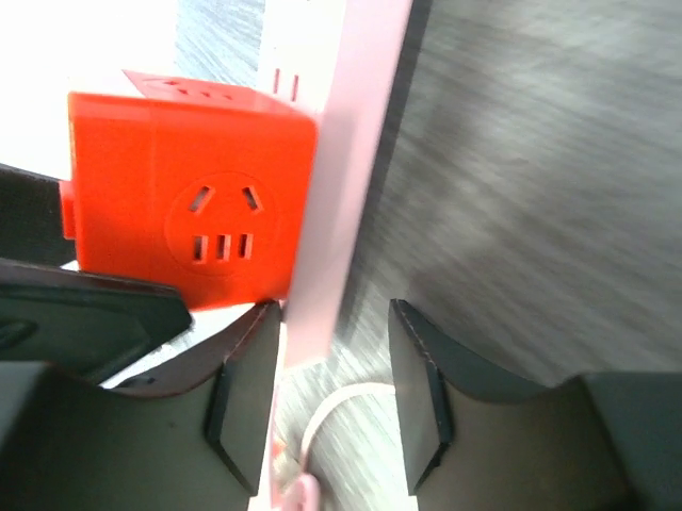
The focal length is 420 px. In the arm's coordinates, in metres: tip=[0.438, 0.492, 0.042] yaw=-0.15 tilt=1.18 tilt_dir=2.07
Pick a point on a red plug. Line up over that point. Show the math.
Red plug: at (183, 197)
Spot straight below the gripper: (334, 305)
Offset right in the picture: about 0.017 m (measured parallel to the ground, though from here the point appears left of the landing spot)
Offset up in the picture: about 0.034 m
Picture right, in the arm's axes = (cos(yaw), sin(yaw)) = (cos(-0.15), sin(-0.15)) = (0.989, -0.149)
Picture up, in the arm's axes = (-sin(yaw), cos(yaw)) = (0.149, 0.989)
Move = offset right * picture right + offset up * picture up = 0.017 * (0.989, -0.149) + 0.034 * (0.149, 0.989) = (0.022, 0.031) m
Target = tip + move = (0.438, 0.492) + (0.022, 0.031) = (0.460, 0.523) m
Length of the move = sqrt(0.022^2 + 0.031^2) = 0.038 m
Lined up before moving (within 0.02 m)? 0.038 >= 0.02, so no
